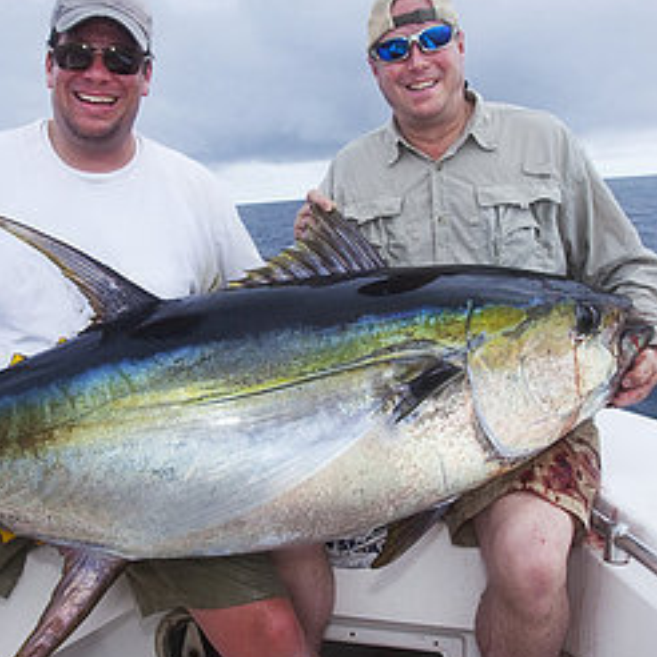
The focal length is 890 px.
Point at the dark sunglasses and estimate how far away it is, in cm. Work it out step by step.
Position in the image: (110, 57)
Endpoints: (52, 52), (145, 60)
Size in the image = √((145 - 52)² + (60 - 52)²) = 93 px
True size ≈ 15.2 cm
Depth = focal length · true size / size in the image = 890 · 15.2 / 93 = 145.5 cm
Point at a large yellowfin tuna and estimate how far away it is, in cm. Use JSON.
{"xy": [255, 415], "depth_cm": 109.6}
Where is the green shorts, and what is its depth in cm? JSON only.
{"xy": [6, 562], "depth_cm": 122.0}
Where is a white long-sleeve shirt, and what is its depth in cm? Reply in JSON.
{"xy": [4, 271], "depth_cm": 141.3}
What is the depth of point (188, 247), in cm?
150.5
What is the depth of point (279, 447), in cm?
107.8
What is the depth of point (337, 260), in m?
1.275
